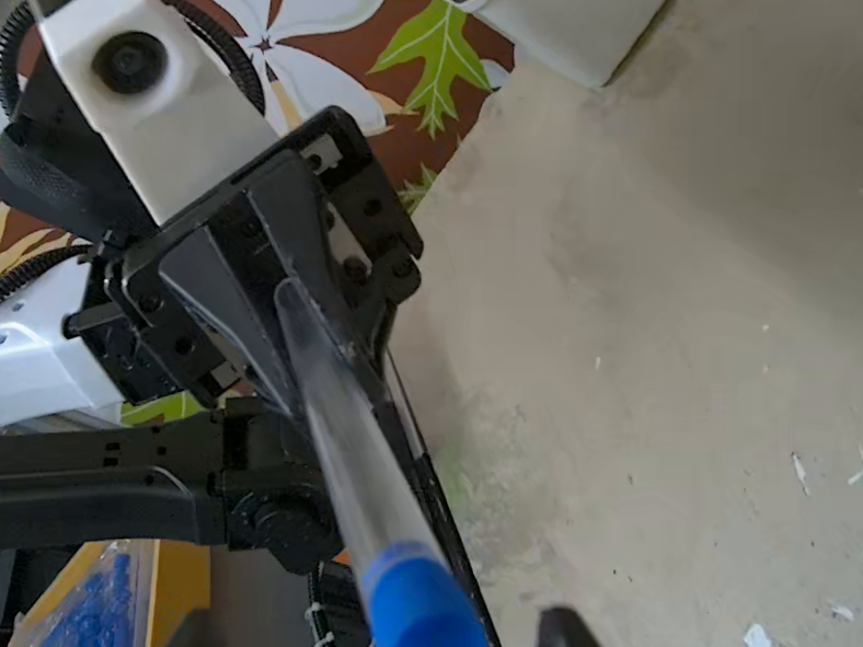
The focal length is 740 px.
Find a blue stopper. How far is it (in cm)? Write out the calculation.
Position in the image: (418, 633)
Edges: (374, 638), (473, 610)
Apparent size = √((473 − 374)² + (638 − 610)²) = 103 px
Actual size ≈ 1.3 cm
Distance from the camera = focal length × actual size ÷ apparent size = 740 × 1.3 ÷ 103 = 9.3 cm
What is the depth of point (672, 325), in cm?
41.6
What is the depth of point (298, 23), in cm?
65.6
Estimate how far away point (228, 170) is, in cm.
23.6
